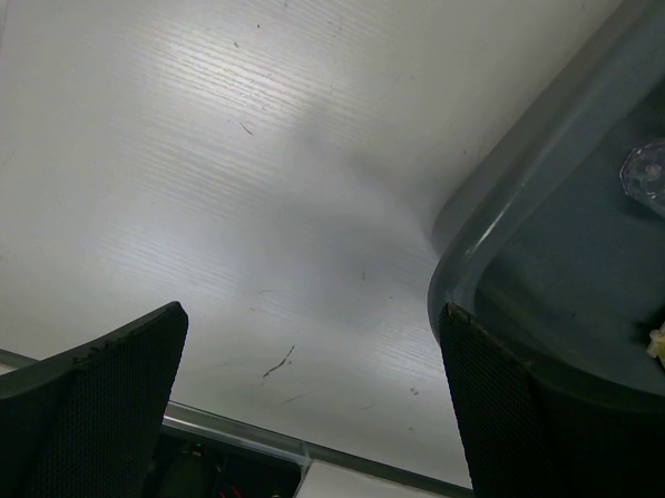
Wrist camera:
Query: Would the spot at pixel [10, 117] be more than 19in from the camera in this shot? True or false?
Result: False
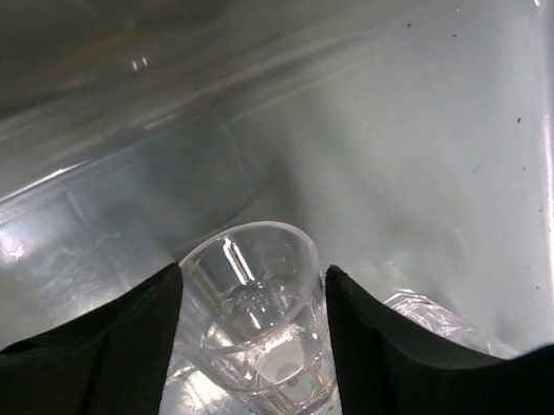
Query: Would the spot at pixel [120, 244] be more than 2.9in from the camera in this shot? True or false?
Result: True
